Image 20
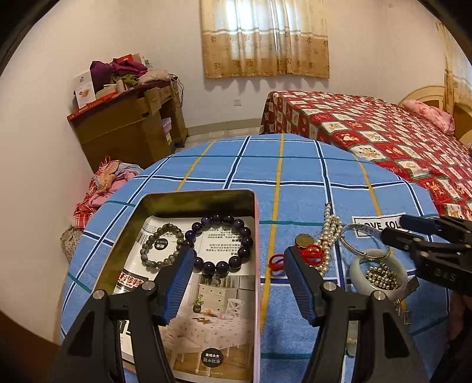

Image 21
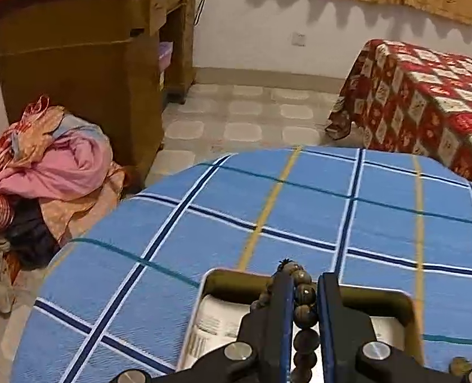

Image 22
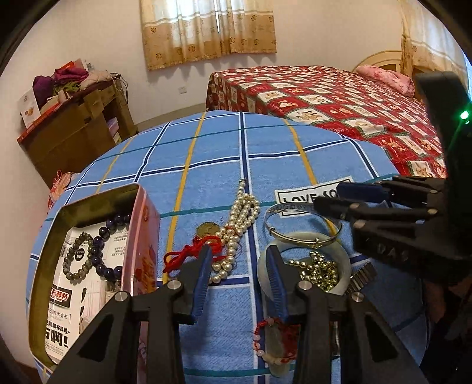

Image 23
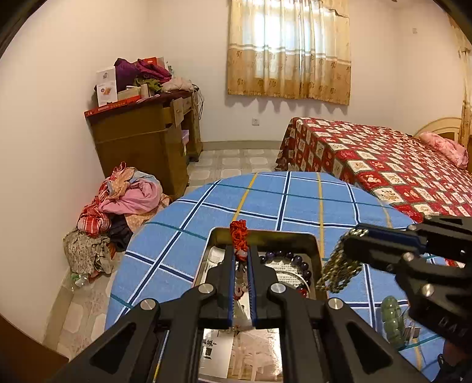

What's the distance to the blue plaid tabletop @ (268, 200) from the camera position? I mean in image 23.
Around 374 mm

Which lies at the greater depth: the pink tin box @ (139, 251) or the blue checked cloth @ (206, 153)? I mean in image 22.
The blue checked cloth

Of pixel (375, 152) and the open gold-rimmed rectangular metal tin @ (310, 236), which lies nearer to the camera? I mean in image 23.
The open gold-rimmed rectangular metal tin @ (310, 236)

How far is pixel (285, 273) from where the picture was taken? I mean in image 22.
Around 86 mm

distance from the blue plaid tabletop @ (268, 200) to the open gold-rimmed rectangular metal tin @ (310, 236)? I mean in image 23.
Around 146 mm

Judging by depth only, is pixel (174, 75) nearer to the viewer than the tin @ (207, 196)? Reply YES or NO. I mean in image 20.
NO

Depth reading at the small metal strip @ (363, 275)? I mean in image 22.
Around 112 mm

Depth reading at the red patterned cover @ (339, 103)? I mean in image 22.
Around 398 mm

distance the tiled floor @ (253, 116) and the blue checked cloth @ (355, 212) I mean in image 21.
Around 1594 mm

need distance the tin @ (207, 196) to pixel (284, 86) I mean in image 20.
Around 2213 mm

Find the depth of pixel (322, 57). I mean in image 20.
Around 1465 mm

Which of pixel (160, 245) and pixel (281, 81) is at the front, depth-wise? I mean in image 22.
Pixel (160, 245)

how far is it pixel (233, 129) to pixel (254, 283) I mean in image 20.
Around 2224 mm

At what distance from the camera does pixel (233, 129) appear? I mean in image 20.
Around 2150 mm

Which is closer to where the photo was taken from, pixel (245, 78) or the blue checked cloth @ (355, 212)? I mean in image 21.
The blue checked cloth @ (355, 212)

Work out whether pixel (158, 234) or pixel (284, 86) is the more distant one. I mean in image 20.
Pixel (284, 86)

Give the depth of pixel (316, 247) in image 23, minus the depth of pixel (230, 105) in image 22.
-634 mm

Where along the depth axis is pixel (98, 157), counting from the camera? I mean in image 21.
Around 1053 mm

